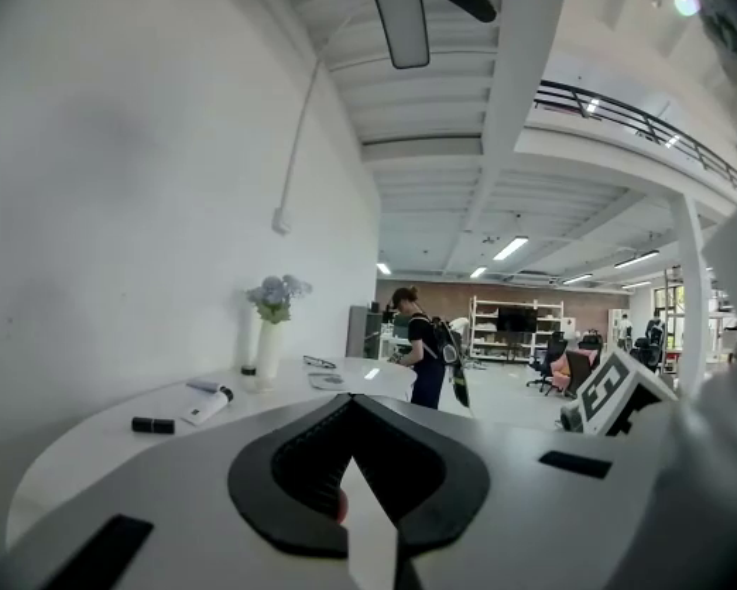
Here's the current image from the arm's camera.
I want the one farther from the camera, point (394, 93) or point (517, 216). I think point (517, 216).
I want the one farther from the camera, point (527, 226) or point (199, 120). I think point (527, 226).
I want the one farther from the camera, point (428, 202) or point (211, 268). I think point (428, 202).
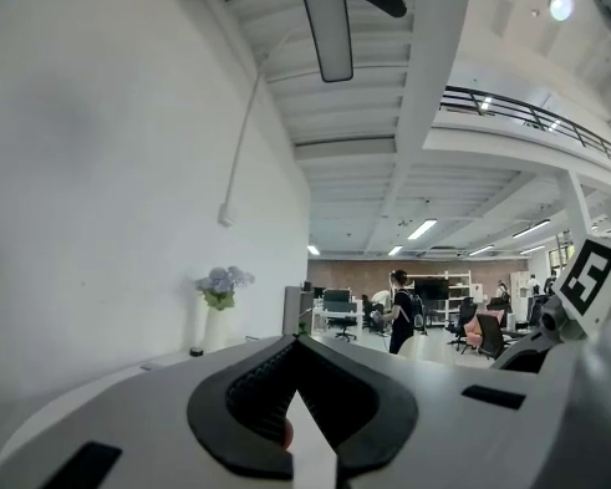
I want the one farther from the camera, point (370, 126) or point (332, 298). I think point (332, 298).
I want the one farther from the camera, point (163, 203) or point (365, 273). I think point (365, 273).
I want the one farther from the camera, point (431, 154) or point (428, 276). I think point (428, 276).
